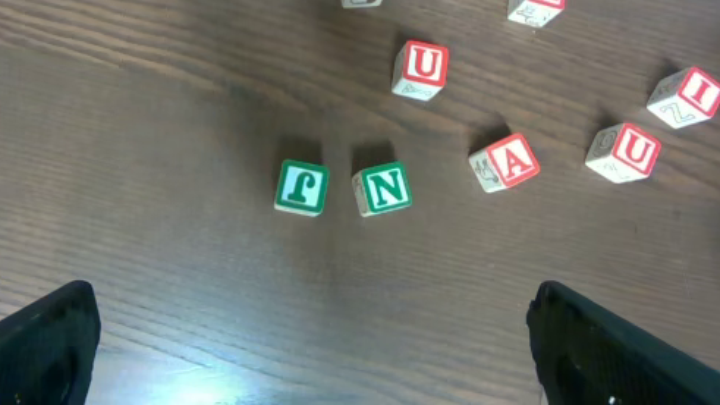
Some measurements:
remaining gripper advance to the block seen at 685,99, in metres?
Along where the gripper points, the separation between its tips and the block seen at 685,99 is 0.254 metres.

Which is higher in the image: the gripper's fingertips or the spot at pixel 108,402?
In the image, the gripper's fingertips appear higher than the spot at pixel 108,402.

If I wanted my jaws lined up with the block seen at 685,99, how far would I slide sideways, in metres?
To line the gripper up with the block seen at 685,99, it needs to move 0.276 metres right.

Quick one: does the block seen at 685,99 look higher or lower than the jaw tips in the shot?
The block seen at 685,99 is higher in the shot.

